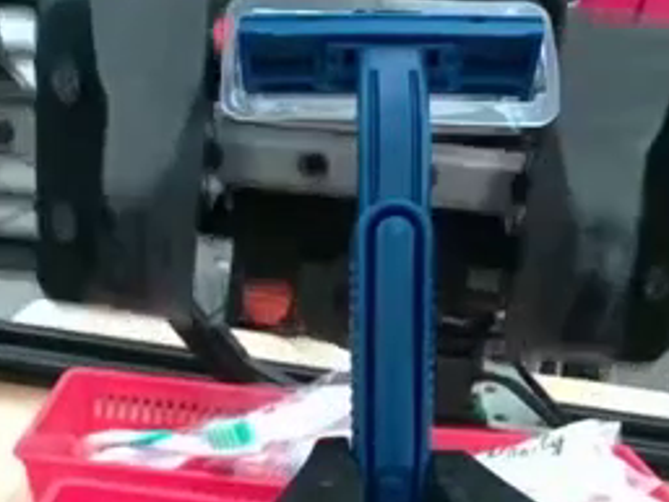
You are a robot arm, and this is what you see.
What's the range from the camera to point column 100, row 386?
48.4 cm.

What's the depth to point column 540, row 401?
59.4 cm.

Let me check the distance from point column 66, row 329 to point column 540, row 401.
37.1 cm.

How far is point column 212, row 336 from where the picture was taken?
57.3 cm.

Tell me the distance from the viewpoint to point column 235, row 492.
37.3 cm.

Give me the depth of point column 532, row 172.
14.3 cm.

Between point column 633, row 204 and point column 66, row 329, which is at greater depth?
Point column 66, row 329.

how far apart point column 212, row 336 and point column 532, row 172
45.2 cm.

